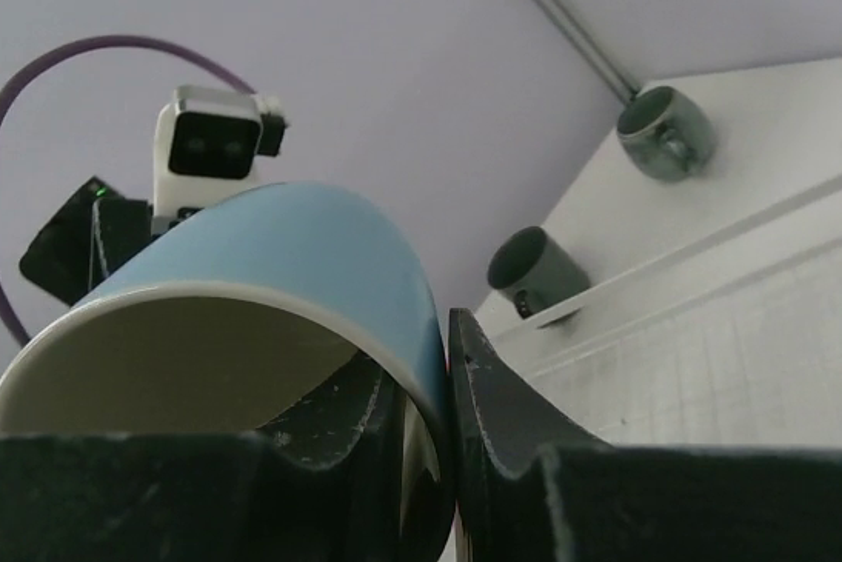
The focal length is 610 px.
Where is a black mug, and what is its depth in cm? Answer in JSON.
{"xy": [531, 271], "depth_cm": 65.7}
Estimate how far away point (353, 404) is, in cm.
8.8
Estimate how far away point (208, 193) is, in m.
0.311
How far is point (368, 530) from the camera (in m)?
0.065
